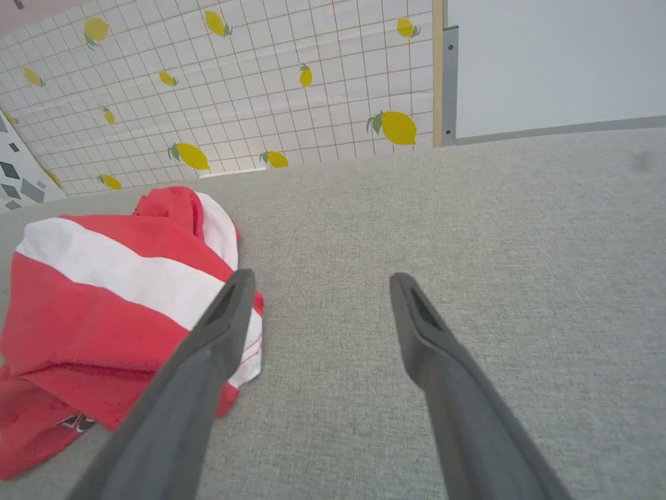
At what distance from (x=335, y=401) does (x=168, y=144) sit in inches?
38.88

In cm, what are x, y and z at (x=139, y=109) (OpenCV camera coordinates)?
(-52.7, -38.3, 89.3)

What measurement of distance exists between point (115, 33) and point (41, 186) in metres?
0.68

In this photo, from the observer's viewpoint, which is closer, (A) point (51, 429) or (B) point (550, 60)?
(A) point (51, 429)

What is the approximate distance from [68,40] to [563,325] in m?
1.14

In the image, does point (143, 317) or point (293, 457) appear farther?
point (143, 317)

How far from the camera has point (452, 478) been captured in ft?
0.21

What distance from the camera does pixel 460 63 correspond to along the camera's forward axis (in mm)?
890

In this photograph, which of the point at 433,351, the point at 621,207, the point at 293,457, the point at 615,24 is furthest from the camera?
the point at 615,24

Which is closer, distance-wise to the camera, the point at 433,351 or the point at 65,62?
the point at 433,351

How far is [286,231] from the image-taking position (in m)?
0.29

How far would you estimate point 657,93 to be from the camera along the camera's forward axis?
87.1 cm

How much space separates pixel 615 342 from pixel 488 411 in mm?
155

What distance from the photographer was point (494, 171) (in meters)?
0.32

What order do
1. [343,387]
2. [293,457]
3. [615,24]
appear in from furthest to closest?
[615,24], [343,387], [293,457]

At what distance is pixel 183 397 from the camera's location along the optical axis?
0.07m

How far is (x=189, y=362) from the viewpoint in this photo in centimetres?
7.2

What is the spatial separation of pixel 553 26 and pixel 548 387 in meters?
0.97

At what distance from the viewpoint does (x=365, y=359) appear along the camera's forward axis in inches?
7.46

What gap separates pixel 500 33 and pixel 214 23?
0.68 m

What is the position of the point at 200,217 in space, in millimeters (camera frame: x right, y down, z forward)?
(-110, -27, 278)

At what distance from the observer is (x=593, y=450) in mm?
143

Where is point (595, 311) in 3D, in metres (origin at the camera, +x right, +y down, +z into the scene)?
(0.140, 0.033, 0.190)
